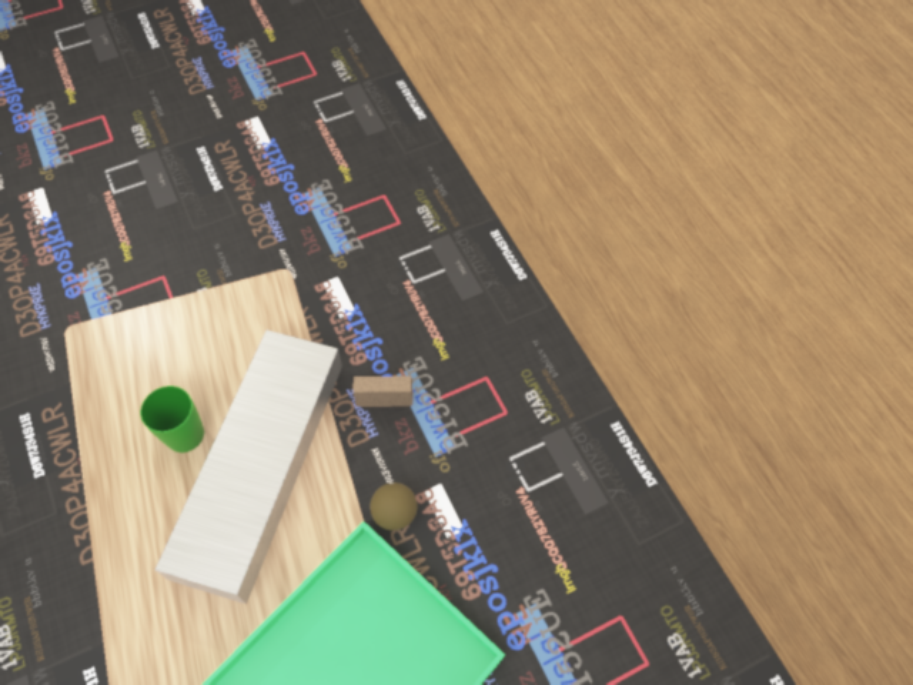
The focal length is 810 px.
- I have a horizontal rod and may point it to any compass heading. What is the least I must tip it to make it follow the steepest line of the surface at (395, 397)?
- 88°.
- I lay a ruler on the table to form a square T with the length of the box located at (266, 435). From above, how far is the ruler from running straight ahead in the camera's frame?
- 74°.
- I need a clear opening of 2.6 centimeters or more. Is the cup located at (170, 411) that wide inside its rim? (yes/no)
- Yes.
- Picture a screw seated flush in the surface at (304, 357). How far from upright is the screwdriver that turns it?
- 0°.
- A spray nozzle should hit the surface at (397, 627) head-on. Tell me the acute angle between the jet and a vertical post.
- 0°.
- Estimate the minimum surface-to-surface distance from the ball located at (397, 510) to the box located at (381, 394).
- 8.9 centimeters.
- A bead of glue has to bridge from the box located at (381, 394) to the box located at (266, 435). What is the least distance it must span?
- 2.4 centimeters.
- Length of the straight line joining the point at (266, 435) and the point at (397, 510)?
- 14.3 centimeters.
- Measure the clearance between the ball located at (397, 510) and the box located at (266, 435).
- 7.9 centimeters.
